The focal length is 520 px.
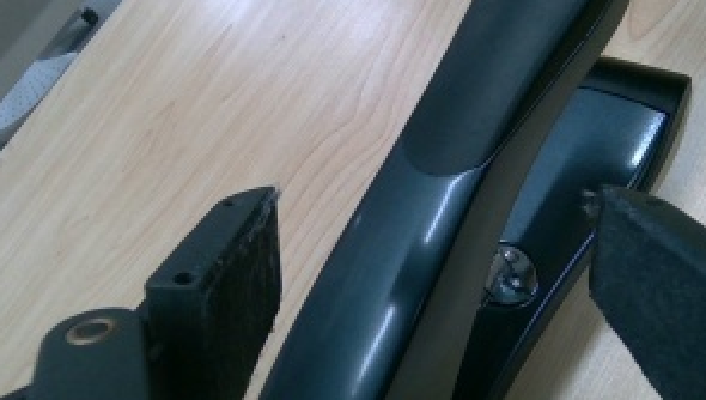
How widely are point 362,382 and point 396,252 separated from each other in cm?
3.1

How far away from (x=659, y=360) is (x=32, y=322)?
0.37 metres

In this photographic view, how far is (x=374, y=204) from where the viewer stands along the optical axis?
0.14 m

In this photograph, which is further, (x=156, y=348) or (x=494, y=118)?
(x=494, y=118)

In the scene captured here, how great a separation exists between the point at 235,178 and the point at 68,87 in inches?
10.46

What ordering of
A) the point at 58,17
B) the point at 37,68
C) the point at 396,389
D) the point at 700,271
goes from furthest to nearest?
the point at 37,68
the point at 58,17
the point at 396,389
the point at 700,271

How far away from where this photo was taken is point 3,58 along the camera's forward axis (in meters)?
1.31

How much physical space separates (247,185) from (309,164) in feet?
0.14

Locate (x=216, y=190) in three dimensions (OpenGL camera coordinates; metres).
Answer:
(-0.081, 0.006, -0.316)

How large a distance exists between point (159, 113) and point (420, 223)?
30.9 centimetres

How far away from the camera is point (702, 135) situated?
0.19 metres

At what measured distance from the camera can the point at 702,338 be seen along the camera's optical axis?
2.69 inches

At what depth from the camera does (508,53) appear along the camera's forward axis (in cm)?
12.7

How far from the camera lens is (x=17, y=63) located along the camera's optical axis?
133.6 cm

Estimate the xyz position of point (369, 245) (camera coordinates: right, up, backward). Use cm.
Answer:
(0.4, -1.1, -13.2)

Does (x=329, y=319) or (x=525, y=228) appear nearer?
(x=329, y=319)

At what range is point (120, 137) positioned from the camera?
0.40 metres

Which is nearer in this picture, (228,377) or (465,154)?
(228,377)

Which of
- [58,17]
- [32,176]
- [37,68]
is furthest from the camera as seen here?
[37,68]

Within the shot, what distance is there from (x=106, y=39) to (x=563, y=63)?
46.9 centimetres

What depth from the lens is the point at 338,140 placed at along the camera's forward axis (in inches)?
11.14

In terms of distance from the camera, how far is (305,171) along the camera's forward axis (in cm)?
28.6

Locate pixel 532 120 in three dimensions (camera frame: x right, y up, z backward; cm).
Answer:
(4.5, 2.0, -12.8)
